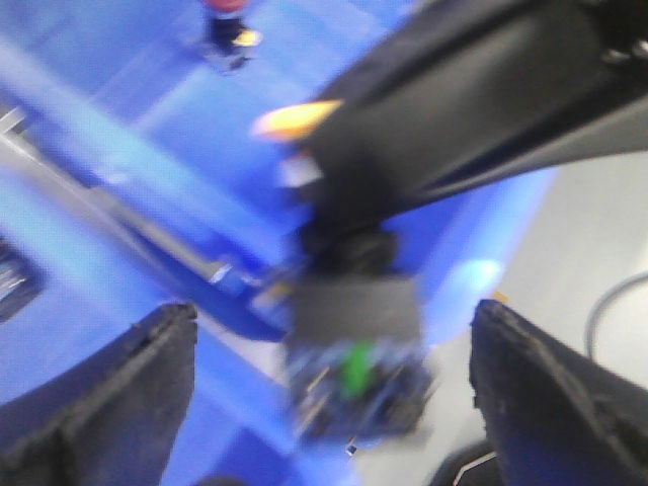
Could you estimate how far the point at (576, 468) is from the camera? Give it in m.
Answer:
Depth: 0.077 meters.
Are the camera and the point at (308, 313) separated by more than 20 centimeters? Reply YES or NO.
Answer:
NO
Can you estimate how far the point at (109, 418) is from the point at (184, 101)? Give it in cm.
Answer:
About 39.2 centimeters apart.
